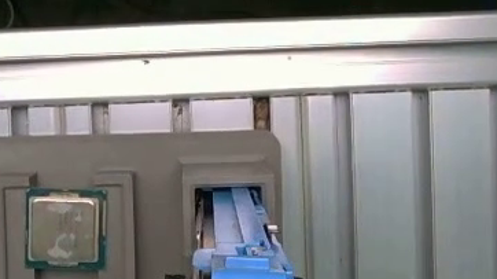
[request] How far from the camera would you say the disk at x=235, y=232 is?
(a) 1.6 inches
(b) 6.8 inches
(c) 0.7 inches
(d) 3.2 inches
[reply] (b) 6.8 inches
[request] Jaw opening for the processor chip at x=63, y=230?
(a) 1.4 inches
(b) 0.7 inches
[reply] (a) 1.4 inches
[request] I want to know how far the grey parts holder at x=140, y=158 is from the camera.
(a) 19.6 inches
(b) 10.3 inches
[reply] (b) 10.3 inches
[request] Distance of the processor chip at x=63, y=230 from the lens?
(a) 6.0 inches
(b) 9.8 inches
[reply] (b) 9.8 inches
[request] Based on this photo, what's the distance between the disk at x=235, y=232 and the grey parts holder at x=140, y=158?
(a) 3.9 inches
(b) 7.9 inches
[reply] (a) 3.9 inches
